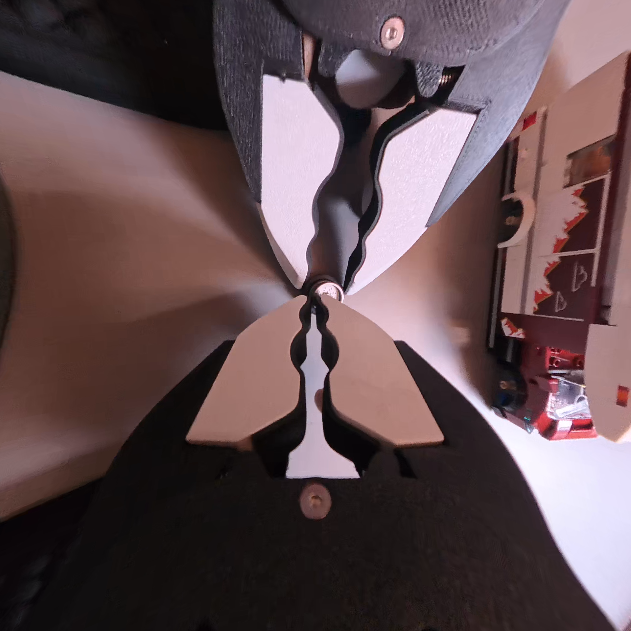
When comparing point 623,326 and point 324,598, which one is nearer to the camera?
point 324,598

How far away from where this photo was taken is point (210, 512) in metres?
0.048

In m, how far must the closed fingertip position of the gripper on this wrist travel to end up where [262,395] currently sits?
0.077

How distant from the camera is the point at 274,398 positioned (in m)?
0.074

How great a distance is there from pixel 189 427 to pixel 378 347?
6.2 centimetres

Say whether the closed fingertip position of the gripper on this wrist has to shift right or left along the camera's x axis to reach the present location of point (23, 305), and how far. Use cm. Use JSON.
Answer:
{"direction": "left", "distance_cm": 15.2}

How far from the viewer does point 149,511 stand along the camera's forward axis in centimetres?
5.2

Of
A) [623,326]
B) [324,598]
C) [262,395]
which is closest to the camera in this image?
[324,598]

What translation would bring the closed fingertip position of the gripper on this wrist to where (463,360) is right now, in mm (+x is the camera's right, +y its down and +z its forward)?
(100, 38, 34)

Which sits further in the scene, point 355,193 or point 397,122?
point 355,193

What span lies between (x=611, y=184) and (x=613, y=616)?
1.158ft

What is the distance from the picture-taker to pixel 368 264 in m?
0.127

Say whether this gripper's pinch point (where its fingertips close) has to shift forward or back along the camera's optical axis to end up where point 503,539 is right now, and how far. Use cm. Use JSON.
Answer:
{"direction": "back", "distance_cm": 9.9}

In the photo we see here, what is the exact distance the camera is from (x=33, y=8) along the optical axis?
0.110 m

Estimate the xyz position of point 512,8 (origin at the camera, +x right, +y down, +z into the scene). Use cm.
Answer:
(4.9, -7.7, 6.6)

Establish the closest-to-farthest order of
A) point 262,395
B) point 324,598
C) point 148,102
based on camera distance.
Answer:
point 324,598
point 262,395
point 148,102

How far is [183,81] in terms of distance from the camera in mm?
123

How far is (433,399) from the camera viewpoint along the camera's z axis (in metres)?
0.074

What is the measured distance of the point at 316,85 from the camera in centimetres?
8.5

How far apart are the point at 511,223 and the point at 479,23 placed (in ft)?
0.404

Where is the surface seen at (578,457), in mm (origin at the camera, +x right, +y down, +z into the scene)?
(199, 107, 200)

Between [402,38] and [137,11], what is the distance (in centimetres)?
12.5

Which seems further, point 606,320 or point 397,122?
point 606,320

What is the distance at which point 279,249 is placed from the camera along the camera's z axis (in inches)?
4.90

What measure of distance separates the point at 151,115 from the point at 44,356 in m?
0.140

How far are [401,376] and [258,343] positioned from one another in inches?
1.95

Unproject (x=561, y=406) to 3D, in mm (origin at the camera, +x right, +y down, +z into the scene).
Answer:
(133, 49, 143)
